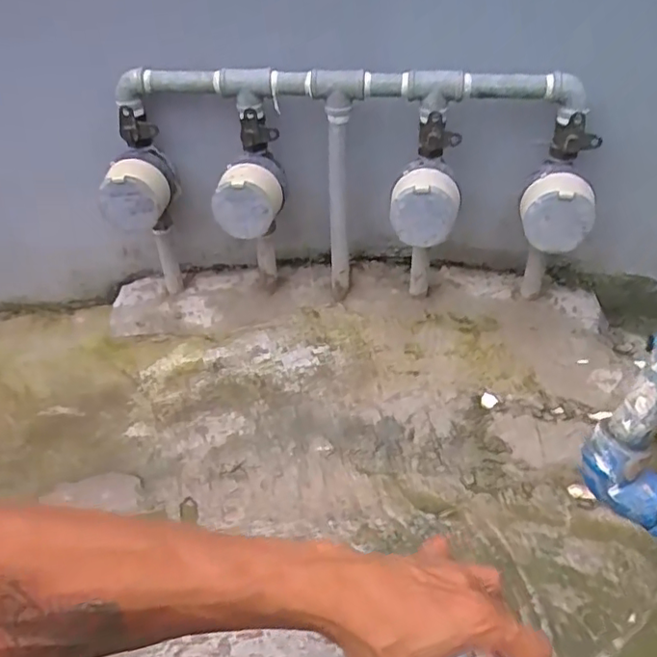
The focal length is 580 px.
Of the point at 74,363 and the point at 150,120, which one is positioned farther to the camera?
the point at 74,363

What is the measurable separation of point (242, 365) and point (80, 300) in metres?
0.396

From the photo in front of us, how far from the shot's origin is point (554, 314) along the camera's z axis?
86.5 cm

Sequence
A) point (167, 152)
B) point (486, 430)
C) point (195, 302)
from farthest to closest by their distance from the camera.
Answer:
point (195, 302) → point (167, 152) → point (486, 430)

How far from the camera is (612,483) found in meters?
0.291

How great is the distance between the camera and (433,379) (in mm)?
792

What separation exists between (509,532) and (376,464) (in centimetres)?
17.4

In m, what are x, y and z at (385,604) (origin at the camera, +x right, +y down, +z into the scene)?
(0.031, 0.151, 0.319)

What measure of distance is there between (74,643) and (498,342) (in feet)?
2.206

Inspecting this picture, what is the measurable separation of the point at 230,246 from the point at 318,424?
372 mm

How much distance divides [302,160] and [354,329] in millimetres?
257

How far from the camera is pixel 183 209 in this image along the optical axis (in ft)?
3.004

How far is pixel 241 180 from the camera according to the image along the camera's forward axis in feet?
2.437

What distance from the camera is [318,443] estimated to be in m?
0.757

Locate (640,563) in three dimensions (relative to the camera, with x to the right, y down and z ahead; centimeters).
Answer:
(34.1, 25.7, 63.9)

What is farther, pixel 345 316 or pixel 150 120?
pixel 345 316

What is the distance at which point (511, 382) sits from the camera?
0.757 meters

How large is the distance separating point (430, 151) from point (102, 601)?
0.629m

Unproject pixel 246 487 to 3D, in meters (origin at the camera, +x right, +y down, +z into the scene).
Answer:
(-0.103, 0.200, 0.734)

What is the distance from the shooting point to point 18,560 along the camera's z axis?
0.269 m

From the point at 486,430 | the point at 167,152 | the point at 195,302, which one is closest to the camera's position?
the point at 486,430

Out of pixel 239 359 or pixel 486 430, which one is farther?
pixel 239 359

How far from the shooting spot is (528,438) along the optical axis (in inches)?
28.89
